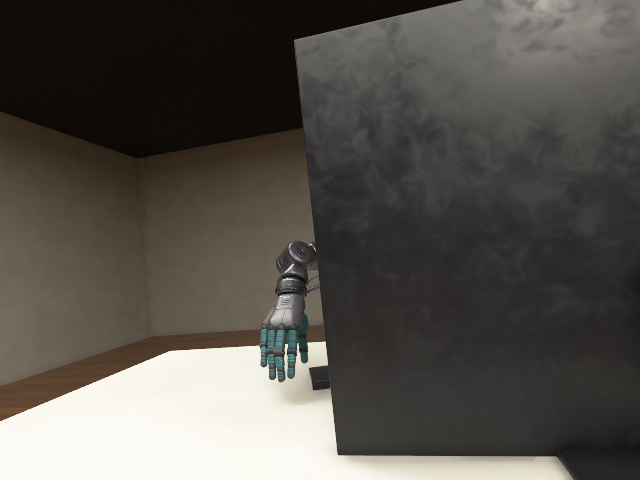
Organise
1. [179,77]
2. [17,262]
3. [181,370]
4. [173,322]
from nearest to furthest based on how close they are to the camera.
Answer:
[181,370]
[179,77]
[17,262]
[173,322]

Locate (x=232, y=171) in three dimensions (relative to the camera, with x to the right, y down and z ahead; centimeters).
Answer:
(-144.1, -112.8, 644.7)

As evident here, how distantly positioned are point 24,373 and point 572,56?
225.70 inches

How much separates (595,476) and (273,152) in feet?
20.45

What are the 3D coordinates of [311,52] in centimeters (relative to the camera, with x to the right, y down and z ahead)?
(-1.1, -23.6, 49.4)

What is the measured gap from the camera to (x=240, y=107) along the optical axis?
516.7 cm

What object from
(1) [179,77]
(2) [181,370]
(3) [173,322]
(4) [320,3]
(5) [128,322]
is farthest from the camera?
(3) [173,322]

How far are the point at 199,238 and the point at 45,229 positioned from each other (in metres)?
2.16

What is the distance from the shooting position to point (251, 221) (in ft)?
20.82

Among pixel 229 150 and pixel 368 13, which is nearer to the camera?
pixel 368 13

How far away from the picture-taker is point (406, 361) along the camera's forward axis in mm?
457

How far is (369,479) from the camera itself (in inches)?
16.35

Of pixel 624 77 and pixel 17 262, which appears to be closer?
pixel 624 77

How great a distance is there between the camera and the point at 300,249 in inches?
33.10

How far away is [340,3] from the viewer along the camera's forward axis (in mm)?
3279

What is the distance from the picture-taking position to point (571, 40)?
1.405ft

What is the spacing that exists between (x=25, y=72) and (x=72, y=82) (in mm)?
396

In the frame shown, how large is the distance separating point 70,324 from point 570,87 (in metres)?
6.05

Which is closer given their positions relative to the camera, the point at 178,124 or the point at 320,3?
the point at 320,3

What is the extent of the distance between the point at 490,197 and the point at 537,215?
0.05 meters

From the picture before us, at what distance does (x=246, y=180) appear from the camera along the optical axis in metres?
6.39

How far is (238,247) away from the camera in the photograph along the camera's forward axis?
20.944 ft

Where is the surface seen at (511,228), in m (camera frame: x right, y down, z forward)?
(0.213, -0.013, 0.436)
